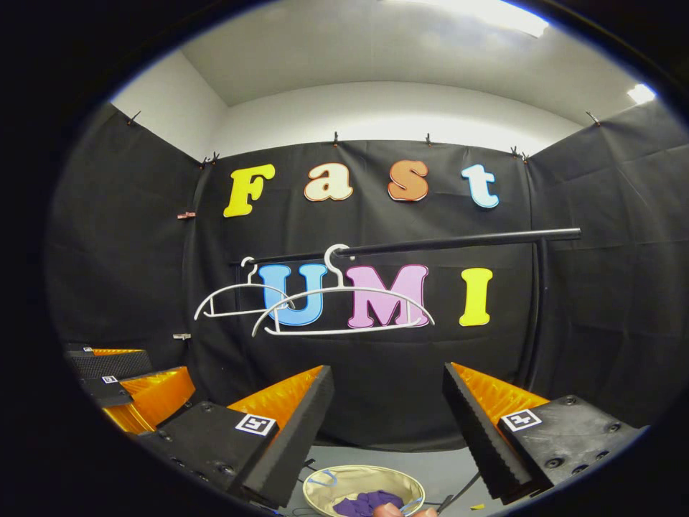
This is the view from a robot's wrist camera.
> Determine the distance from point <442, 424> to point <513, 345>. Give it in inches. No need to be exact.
25 in
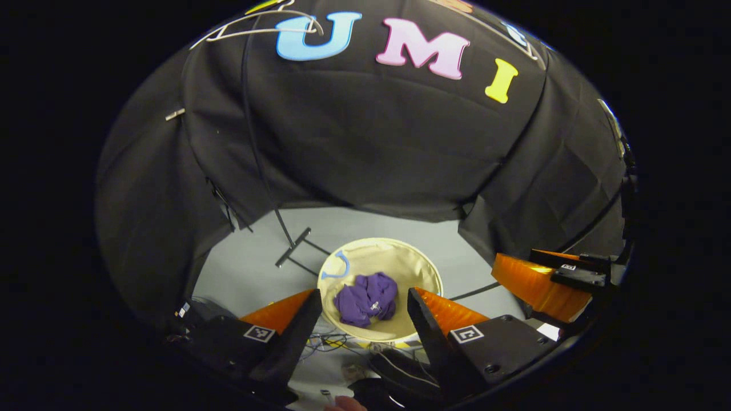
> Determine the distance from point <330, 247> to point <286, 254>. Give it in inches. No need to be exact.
10 in
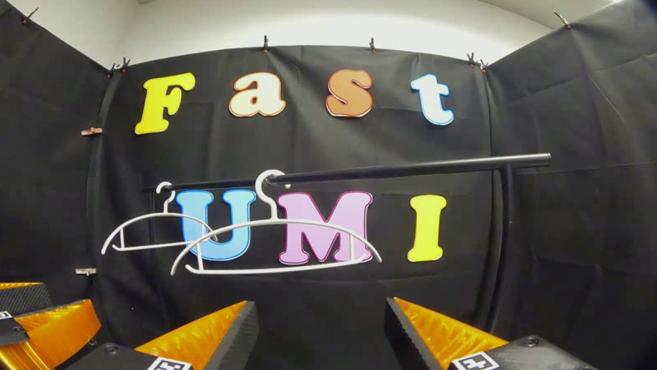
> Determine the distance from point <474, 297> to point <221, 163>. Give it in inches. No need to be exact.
52 in
